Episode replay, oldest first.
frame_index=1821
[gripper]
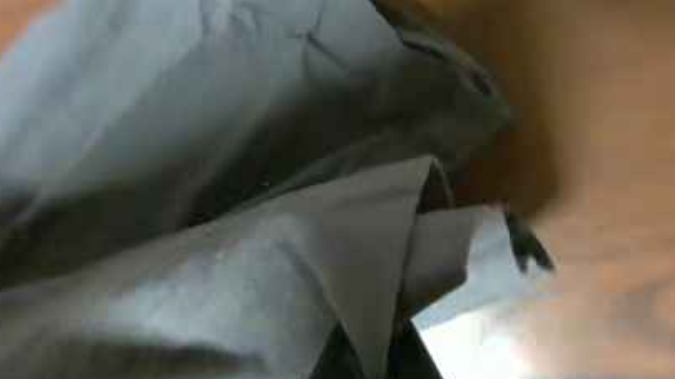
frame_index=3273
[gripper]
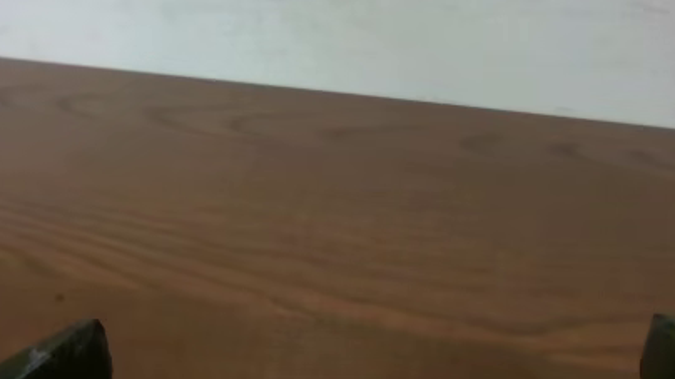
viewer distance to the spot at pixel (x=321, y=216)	16.7 inches.
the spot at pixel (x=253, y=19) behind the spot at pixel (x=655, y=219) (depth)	7.2 inches.
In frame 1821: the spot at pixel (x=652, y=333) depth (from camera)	11.2 inches.
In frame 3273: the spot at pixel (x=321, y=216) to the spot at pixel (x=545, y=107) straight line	11.8 inches.
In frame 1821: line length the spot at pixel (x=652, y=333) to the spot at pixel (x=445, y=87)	6.9 inches.
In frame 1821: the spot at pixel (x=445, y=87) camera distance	12.3 inches.
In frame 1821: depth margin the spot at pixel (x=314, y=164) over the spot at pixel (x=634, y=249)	2.1 inches.
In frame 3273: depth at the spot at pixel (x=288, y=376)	11.8 inches.
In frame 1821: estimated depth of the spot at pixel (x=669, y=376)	11.1 inches.
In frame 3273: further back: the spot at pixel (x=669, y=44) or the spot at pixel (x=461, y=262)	The spot at pixel (x=669, y=44).
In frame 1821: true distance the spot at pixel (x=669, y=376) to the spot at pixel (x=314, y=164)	9.1 inches.
